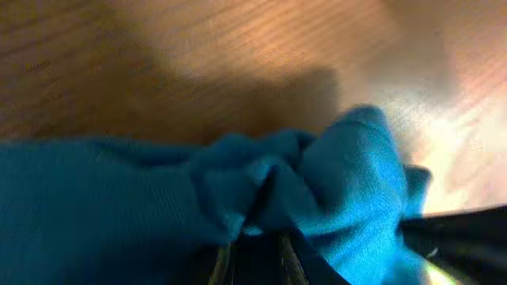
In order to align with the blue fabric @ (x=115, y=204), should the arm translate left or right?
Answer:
The blue fabric @ (x=115, y=204)? left.
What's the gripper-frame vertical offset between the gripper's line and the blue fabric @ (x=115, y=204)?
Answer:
Jog 2.0 centimetres up.
